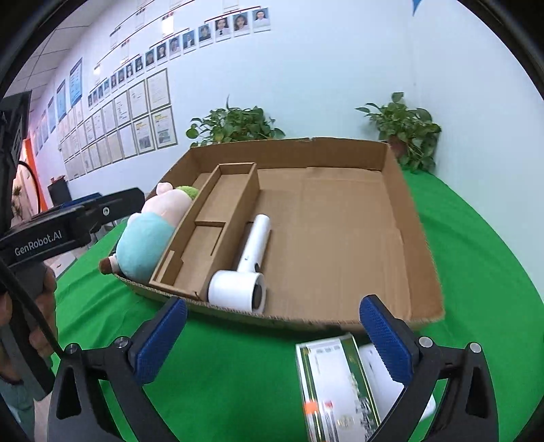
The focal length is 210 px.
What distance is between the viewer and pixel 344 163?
41.8 cm

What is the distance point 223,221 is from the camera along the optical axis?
319mm

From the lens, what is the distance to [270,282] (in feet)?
0.899

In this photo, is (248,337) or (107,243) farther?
(107,243)

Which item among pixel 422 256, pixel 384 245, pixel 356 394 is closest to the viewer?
pixel 356 394

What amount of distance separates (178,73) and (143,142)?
0.773m

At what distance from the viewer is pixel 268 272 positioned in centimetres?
28.7

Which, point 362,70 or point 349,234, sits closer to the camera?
point 349,234

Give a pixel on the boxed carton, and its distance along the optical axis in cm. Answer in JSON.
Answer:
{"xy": [337, 388], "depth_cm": 15.0}

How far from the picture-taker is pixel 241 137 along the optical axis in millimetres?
1048

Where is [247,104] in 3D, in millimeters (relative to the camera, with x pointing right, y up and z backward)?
(-170, 871, -1202)

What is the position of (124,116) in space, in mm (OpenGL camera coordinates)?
(-1517, 1206, -1458)

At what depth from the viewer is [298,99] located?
1.102 m

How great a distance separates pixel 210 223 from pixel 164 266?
104mm

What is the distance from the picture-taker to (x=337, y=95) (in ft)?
3.333

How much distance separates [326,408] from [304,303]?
0.133 meters

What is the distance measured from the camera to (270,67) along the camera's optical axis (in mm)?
1013

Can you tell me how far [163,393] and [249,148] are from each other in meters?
0.488
